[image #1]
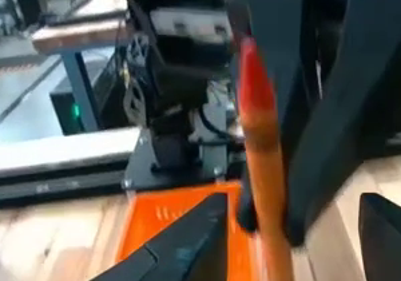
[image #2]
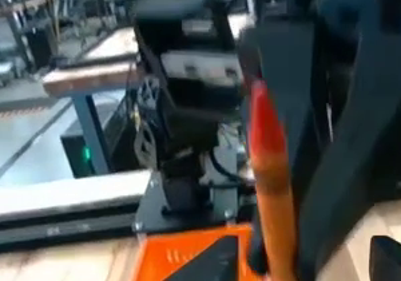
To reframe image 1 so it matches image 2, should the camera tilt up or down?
up

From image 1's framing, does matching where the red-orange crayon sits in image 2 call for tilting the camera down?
no

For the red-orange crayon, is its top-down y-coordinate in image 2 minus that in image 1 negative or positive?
positive

